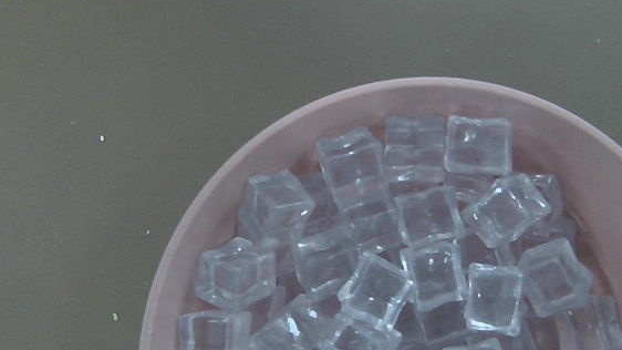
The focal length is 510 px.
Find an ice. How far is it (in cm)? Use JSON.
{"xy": [213, 336], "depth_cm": 19.3}
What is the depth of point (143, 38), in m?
0.298
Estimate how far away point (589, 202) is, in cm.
21.1
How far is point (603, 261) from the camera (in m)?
0.218
